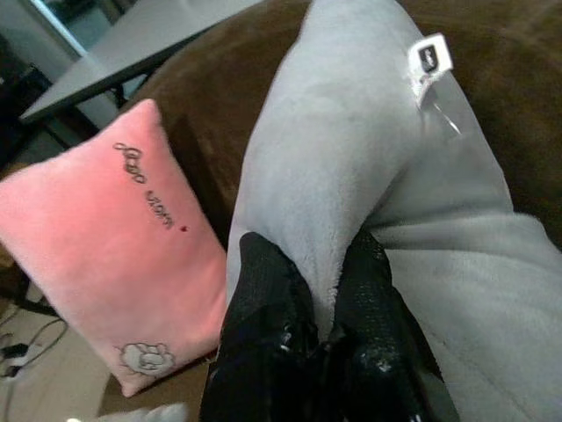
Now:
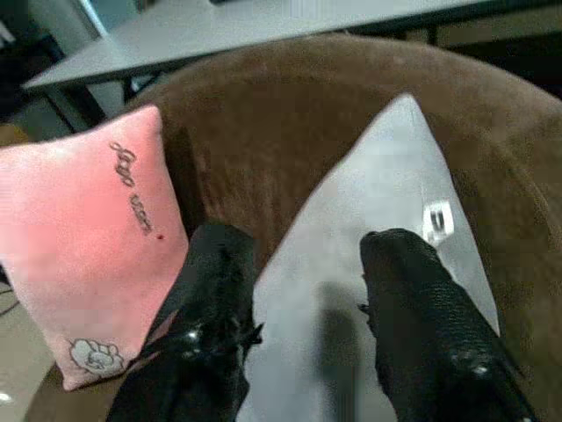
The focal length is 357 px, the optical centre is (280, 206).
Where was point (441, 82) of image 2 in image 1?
out of view
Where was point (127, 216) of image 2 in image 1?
[147, 213]
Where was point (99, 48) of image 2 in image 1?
[82, 66]
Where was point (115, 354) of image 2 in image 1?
[165, 353]
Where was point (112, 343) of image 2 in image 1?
[160, 342]
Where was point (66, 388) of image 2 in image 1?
[126, 394]
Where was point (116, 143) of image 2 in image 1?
[120, 143]
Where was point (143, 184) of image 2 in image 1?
[155, 178]
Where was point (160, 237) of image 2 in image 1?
[183, 229]
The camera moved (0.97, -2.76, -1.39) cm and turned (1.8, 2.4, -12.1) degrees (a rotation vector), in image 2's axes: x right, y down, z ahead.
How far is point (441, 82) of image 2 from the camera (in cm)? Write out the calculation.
Same point in image 1: out of view, so can't triangulate
Depth: about 34.4 cm
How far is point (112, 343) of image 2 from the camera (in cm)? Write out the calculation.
Same point in image 1: (160, 342)
Lens distortion: small
Corrected for the turn = (160, 342) rotated by (-1.8, -2.4, 12.1) degrees = (114, 327)
Parallax in y = 327 - 343 = -16 px
Pixels from centre = 327 - 206 = 121 px
Depth = (focal length * move down - pixels from centre * move ahead) / parallax = (357 * (-2.76) - 121 * (-1.39)) / (-16) = (-985.32 - (-168.19)) / (-16) = -817.13 / (-16) = 51.1 cm
